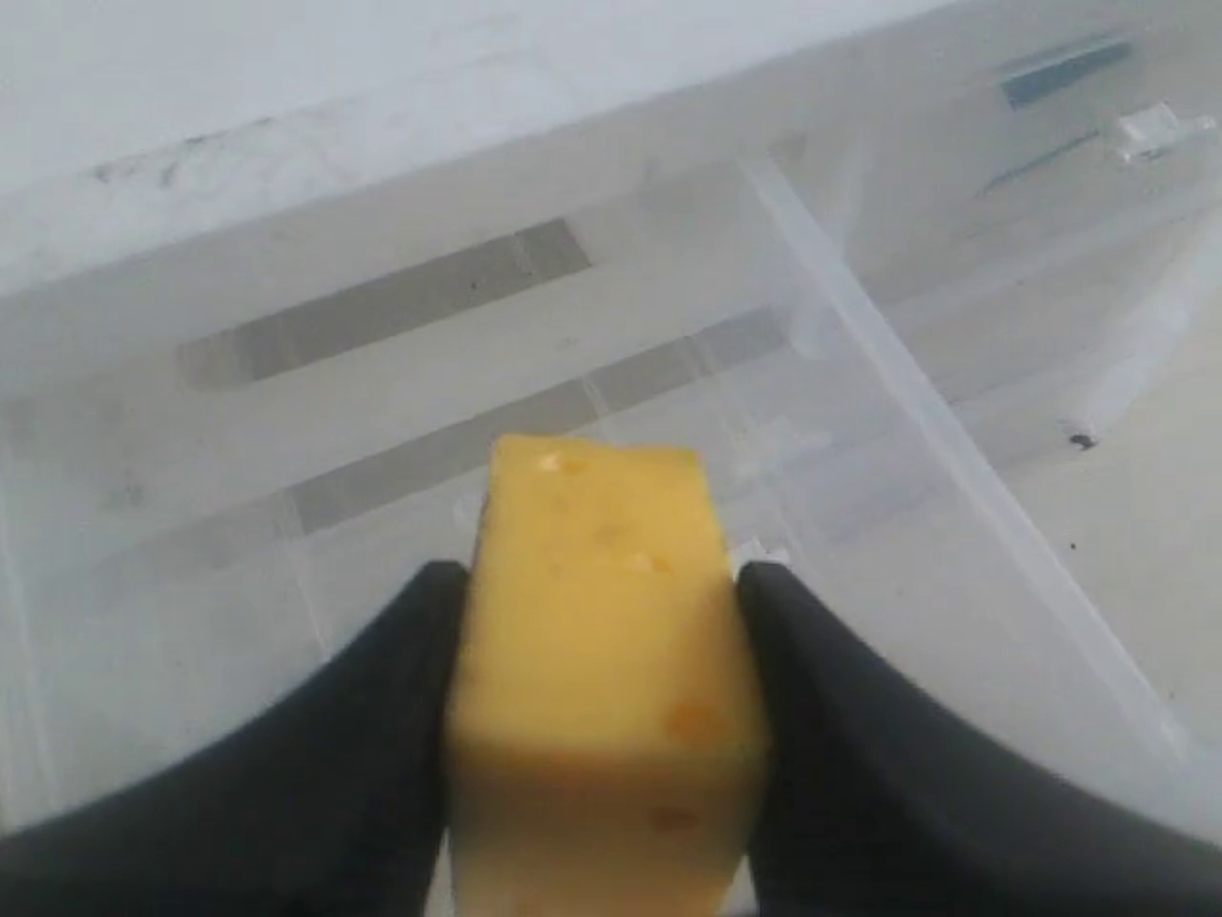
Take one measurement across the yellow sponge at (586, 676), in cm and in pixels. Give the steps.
Actual span ≈ 3.1 cm
Endpoints: (455, 676), (755, 676)
Span in the image = 755 - 455 = 300 px
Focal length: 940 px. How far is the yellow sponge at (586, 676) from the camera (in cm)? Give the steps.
Distance from the camera = focal length * actual span / span in the image = 940 * 3.1 / 300 = 9.7 cm
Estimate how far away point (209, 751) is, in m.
0.074
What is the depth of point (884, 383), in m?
0.268
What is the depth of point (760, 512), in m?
0.299
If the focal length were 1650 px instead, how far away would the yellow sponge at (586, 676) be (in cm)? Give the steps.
Distance from the camera = focal length * actual span / span in the image = 1650 * 3.1 / 300 = 17.1 cm
